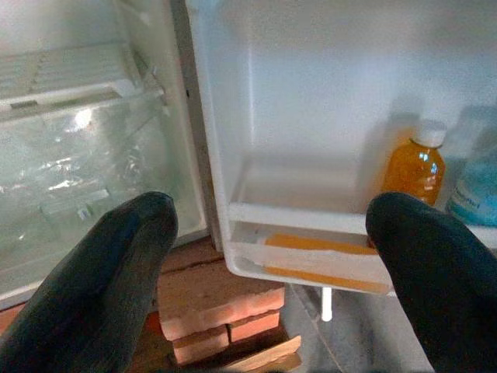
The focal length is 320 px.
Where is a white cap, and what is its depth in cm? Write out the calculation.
Position in the image: (430, 134)
Endpoints: (417, 129), (444, 138)
Size in the image = √((444 − 417)² + (138 − 129)²) = 28 px
Actual size ≈ 2.7 cm
Distance = focal length × actual size / size in the image = 320 × 2.7 / 28 = 30.9 cm
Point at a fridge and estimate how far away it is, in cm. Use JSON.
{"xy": [261, 112], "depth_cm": 37.5}
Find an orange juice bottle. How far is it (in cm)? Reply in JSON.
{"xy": [416, 166], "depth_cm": 33.3}
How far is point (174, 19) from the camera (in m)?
0.33
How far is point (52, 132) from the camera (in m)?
0.46
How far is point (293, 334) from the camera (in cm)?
66.4
